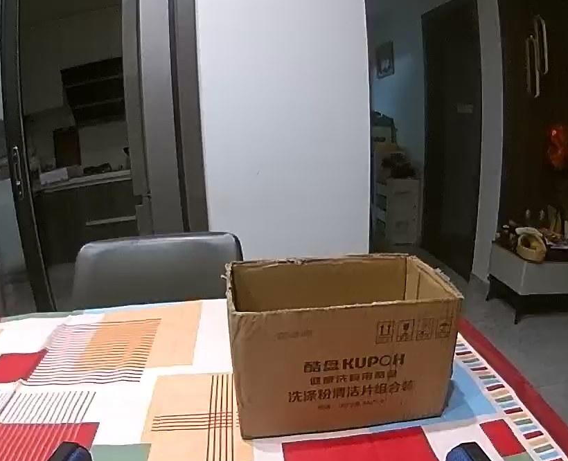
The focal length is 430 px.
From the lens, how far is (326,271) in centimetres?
51.8

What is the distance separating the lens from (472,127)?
107.74 inches

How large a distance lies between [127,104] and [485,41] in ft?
7.155

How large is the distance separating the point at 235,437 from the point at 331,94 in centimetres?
127.6

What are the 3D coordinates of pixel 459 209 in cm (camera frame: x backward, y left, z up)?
(-301.7, -130.7, 20.3)

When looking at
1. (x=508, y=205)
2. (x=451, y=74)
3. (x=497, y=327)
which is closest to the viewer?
(x=497, y=327)

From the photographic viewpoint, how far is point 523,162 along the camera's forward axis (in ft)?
7.690

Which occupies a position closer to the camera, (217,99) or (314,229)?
(217,99)

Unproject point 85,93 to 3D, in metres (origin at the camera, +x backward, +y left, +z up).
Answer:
(-3.335, 1.689, 1.281)

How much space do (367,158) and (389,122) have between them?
9.438 ft

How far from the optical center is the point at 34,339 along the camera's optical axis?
25.26 inches

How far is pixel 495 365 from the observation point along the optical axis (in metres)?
0.528

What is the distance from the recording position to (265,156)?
1.482 m

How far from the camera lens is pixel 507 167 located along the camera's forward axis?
2.363m

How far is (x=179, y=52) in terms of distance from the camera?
4.479ft

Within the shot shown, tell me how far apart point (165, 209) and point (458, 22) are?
2.510m

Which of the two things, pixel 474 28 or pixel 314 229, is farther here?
pixel 474 28

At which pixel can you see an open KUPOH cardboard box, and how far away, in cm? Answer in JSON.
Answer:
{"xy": [343, 353], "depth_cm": 38.9}
